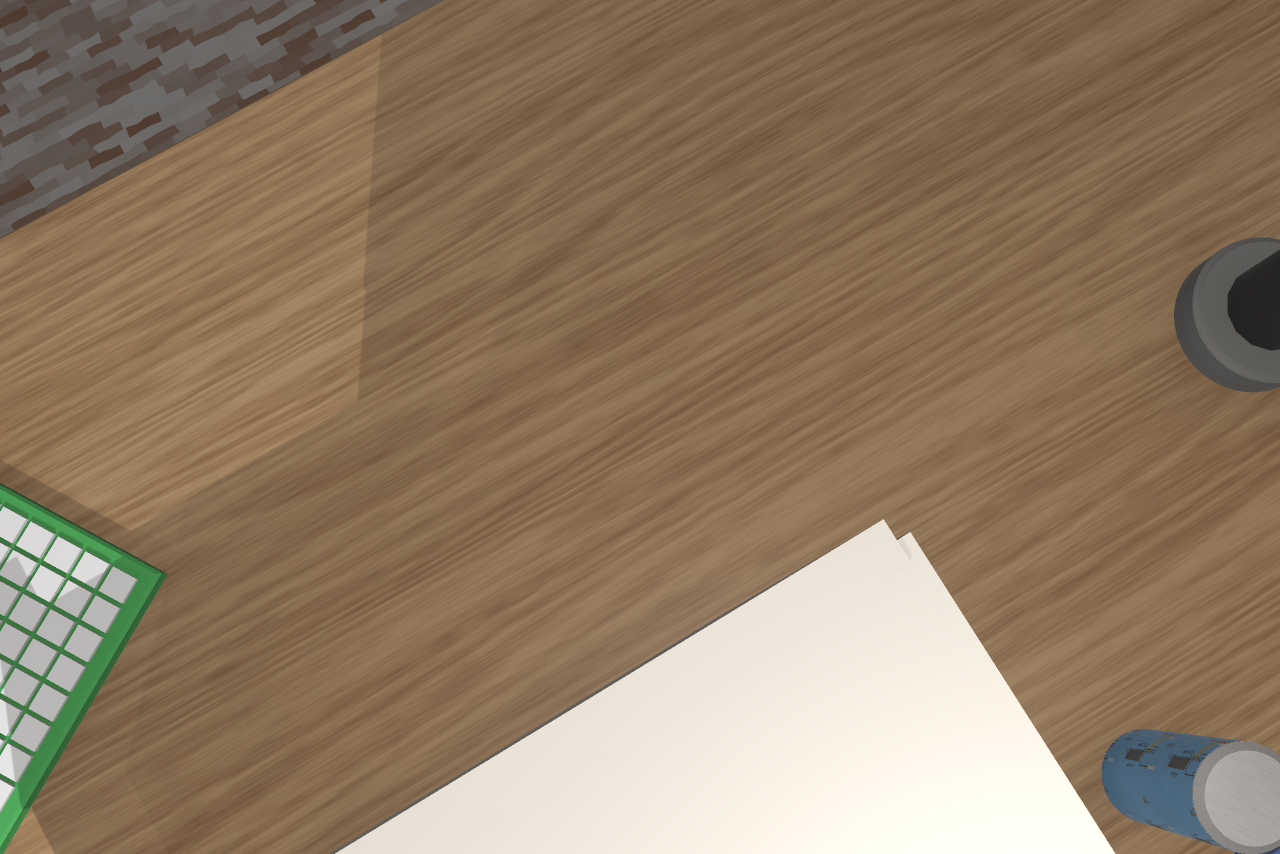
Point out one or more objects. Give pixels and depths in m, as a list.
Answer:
- can [1197, 787]: 0.630 m

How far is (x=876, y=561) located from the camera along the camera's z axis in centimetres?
27.4

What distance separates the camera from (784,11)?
845mm

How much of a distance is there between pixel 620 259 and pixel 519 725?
0.291 metres

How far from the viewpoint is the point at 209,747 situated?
76.0 centimetres

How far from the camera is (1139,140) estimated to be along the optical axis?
2.723 ft

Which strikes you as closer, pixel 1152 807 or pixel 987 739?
pixel 987 739

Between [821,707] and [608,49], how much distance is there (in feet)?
2.128

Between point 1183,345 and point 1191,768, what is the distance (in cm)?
27.7

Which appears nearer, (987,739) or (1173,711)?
(987,739)

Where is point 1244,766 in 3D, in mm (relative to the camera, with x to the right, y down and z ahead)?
(293, 165, 630)

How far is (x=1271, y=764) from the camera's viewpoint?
630 mm

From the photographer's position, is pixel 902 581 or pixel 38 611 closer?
pixel 902 581

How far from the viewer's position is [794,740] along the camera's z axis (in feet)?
0.879

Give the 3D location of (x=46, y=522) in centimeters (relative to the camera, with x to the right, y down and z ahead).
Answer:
(-35.2, 5.7, 76.9)

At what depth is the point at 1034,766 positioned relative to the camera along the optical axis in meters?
0.267

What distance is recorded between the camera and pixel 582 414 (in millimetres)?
796

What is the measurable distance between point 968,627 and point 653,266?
1.848ft
